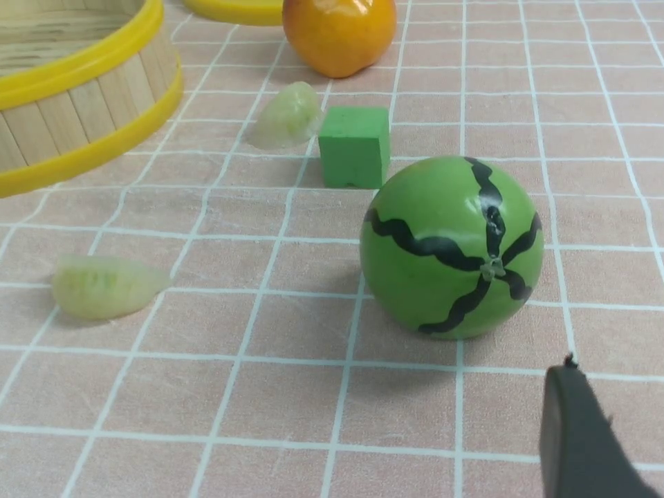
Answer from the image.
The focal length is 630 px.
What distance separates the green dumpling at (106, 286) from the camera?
Approximately 29.5 cm
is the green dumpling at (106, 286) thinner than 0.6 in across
No
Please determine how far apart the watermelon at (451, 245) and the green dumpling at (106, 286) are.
Approximately 16.9 cm
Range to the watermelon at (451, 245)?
Approximately 23.1 cm
